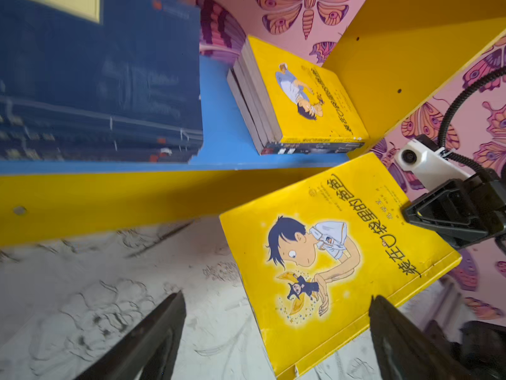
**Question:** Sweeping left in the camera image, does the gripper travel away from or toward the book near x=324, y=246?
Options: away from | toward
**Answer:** away from

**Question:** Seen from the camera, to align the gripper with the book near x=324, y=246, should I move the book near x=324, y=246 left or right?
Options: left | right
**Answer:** left

